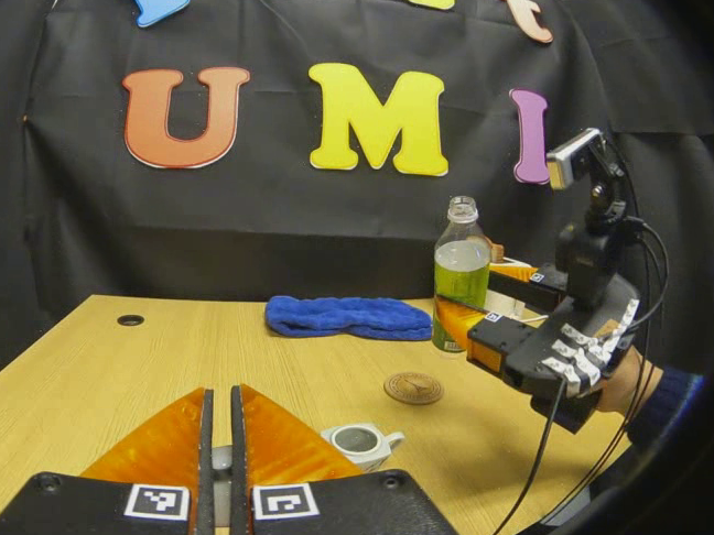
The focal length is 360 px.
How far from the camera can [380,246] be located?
0.839m

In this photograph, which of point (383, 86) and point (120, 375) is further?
point (383, 86)

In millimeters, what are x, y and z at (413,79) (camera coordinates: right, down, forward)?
(193, -523, 789)

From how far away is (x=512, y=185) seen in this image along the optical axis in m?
0.896

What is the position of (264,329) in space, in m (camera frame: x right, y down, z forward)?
(-0.172, 0.138, 0.652)

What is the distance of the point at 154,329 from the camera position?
0.554 meters

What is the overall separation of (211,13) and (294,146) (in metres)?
0.499

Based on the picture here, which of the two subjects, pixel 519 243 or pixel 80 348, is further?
pixel 519 243

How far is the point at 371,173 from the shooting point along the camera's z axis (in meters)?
0.807

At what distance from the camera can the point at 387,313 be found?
2.396ft

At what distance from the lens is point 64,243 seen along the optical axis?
625mm

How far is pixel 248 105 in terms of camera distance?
71.4 centimetres

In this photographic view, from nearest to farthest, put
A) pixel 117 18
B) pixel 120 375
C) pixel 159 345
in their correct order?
pixel 120 375 < pixel 159 345 < pixel 117 18

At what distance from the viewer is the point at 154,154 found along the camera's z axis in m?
0.665

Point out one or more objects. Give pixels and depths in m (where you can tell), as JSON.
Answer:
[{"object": "table", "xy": [43, 395], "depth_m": 0.277}, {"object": "teapot", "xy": [360, 443], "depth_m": 0.284}, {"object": "bottle", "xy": [462, 274]}, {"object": "coaster", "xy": [414, 388], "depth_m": 0.501}]

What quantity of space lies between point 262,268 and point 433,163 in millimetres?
509

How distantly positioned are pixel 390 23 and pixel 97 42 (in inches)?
31.62

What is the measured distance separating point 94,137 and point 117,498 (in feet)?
2.879
